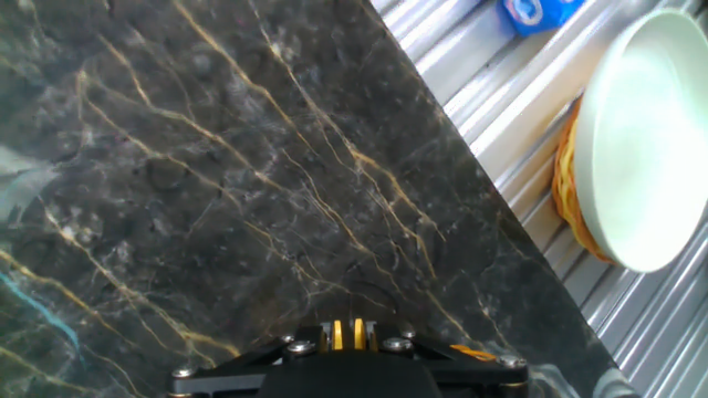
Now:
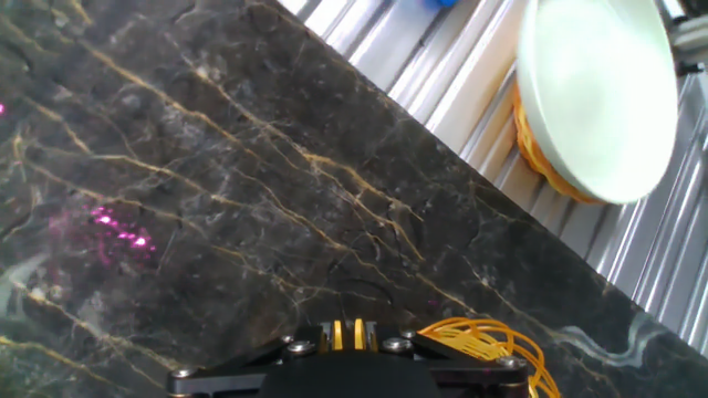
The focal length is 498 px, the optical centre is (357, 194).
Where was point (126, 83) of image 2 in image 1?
[200, 42]
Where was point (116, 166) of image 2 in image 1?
[172, 123]
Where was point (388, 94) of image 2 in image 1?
[444, 110]
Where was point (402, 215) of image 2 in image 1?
[427, 230]
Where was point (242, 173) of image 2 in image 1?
[289, 156]
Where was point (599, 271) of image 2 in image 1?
[589, 323]
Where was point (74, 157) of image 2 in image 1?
[133, 105]
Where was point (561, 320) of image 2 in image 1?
[543, 360]
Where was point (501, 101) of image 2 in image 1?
[546, 141]
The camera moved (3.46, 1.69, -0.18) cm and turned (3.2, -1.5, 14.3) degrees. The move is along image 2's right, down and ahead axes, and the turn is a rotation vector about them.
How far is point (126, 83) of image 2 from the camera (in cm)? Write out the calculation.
Match in image 1: (200, 42)
Lens distortion: small
Corrected for the turn = (200, 42) rotated by (-3.2, 1.5, -14.3) degrees = (188, 113)
Disparity in x = 188 - 126 = 62 px
Pixels from centre = 188 - 357 = -169 px
Depth = (focal length * move right - pixels from centre * move ahead) / disparity = (498 * 3.46 - (-169) * (-0.18)) / 62 = (1723.08 - 30.42) / 62 = 1692.66 / 62 = 27.3 cm
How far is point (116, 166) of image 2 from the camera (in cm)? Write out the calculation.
Match in image 1: (172, 123)
Lens distortion: small
Corrected for the turn = (172, 123) rotated by (-3.2, 1.5, -14.3) degrees = (179, 197)
Disparity in x = 179 - 116 = 63 px
Pixels from centre = 179 - 357 = -178 px
Depth = (focal length * move right - pixels from centre * move ahead) / disparity = (498 * 3.46 - (-178) * (-0.18)) / 63 = (1723.08 - 32.04) / 63 = 1691.04 / 63 = 26.8 cm
